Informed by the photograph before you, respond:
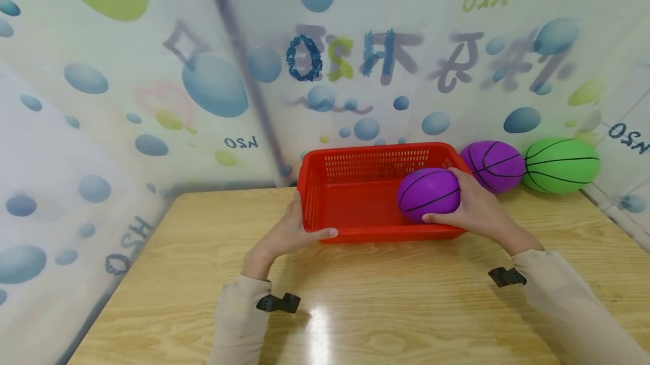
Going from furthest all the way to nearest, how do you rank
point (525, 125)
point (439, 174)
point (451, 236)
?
point (525, 125) → point (451, 236) → point (439, 174)

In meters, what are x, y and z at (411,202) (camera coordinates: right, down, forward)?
(0.146, 0.042, 0.433)

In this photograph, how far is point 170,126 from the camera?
0.537m

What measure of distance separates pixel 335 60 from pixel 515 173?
1.458ft

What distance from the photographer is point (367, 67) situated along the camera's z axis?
0.463 metres

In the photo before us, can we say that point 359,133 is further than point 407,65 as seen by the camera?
Yes

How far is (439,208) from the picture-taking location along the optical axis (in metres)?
0.403

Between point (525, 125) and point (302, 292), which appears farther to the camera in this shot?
point (525, 125)

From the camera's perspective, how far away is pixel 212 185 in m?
0.658

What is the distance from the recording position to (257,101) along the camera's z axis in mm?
475

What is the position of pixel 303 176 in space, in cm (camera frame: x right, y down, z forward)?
(-5.7, -1.3, 51.7)

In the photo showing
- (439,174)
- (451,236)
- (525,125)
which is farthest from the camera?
(525,125)

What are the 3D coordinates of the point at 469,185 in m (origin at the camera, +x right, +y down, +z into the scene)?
(0.226, 0.007, 0.391)

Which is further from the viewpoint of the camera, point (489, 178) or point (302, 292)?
point (489, 178)

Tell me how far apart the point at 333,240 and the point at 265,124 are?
0.311m

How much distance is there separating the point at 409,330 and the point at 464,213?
0.723 feet

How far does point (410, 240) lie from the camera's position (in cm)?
49.0

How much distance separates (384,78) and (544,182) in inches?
16.41

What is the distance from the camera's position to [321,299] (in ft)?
1.400

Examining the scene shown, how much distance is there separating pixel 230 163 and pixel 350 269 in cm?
40.6

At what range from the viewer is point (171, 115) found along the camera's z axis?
51.5cm

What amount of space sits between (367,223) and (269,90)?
1.187 feet

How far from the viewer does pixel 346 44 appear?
432 millimetres
